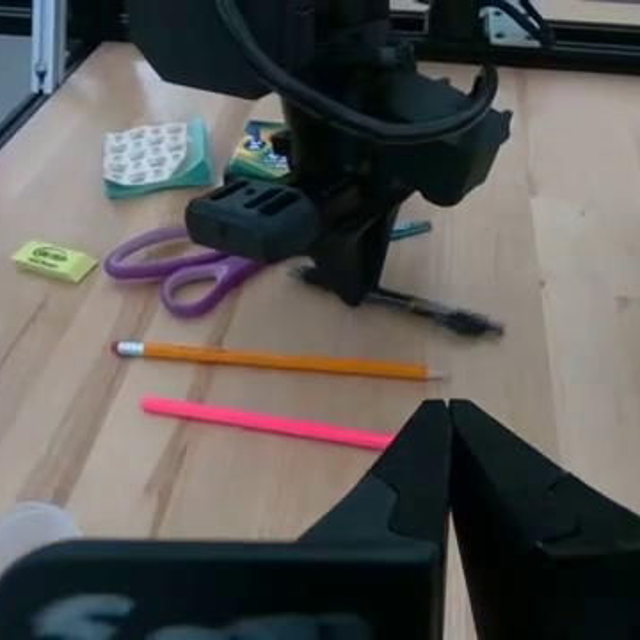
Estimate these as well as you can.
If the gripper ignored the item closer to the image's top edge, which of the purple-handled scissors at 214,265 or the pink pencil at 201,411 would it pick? the pink pencil
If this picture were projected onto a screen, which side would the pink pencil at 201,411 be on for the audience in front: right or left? left
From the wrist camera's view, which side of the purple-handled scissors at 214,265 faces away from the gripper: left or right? left
